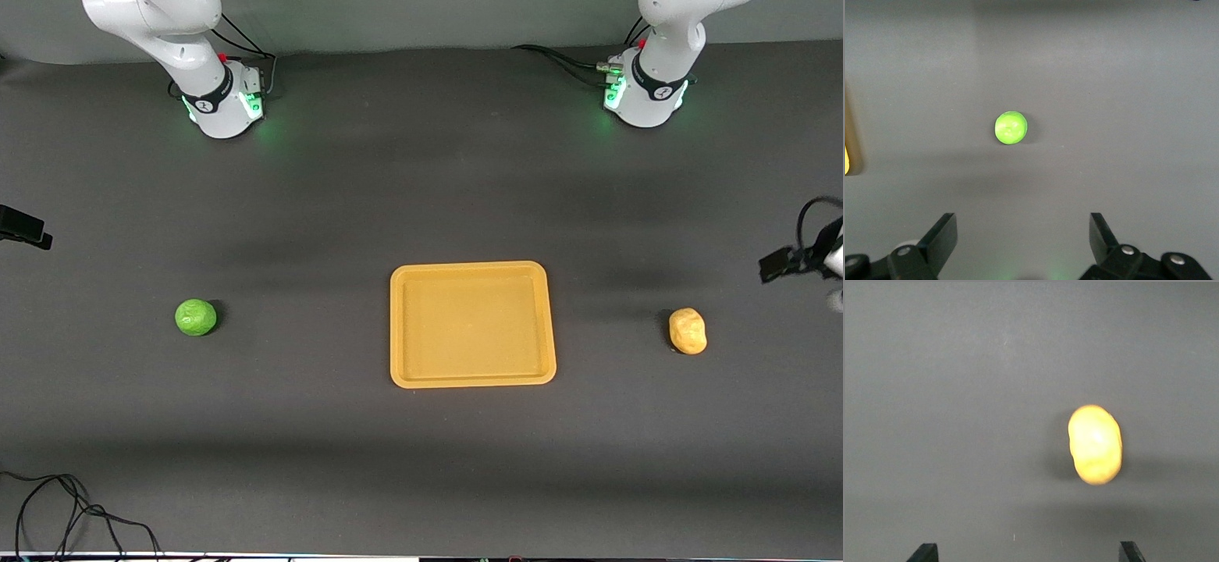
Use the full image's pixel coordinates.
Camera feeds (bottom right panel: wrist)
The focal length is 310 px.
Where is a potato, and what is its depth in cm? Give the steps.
Position in the image: (1094, 445)
Edges: (1092, 405), (1099, 484)
Apparent span = sqrt((1099 - 1092)**2 + (484 - 405)**2) = 79 px
True span ~ 9.6 cm
Distance from the camera = focal length * true span / apparent span = 310 * 9.6 / 79 = 37.7 cm
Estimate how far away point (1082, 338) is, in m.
0.387
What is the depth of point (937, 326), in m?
0.392
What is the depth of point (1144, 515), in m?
0.424
